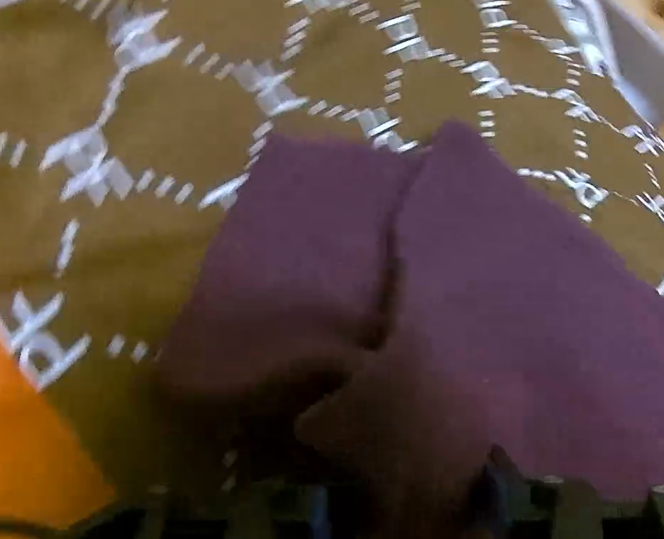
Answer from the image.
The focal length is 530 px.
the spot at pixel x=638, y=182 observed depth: 0.34 meters.
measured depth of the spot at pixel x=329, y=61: 0.27 meters.
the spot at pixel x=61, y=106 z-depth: 0.18 meters.
